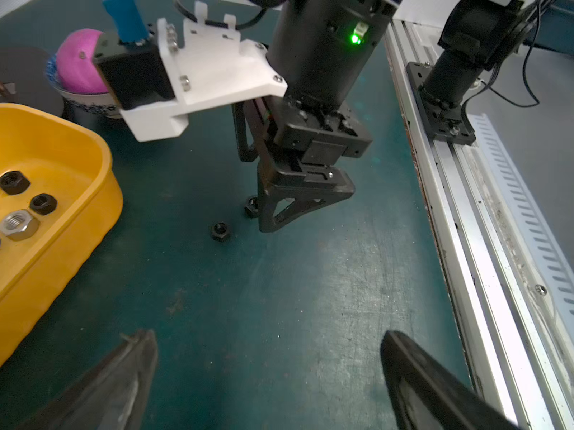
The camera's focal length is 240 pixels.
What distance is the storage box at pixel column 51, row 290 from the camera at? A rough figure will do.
Roughly 172 mm.
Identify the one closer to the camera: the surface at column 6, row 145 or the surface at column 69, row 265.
It's the surface at column 69, row 265.
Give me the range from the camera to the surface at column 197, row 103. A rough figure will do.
I'd estimate 122 mm.
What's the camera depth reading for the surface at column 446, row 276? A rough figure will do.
Depth: 264 mm.
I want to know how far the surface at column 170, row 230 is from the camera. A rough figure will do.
It's 235 mm away.
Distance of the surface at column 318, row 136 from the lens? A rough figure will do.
Roughly 134 mm.
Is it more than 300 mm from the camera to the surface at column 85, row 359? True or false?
false
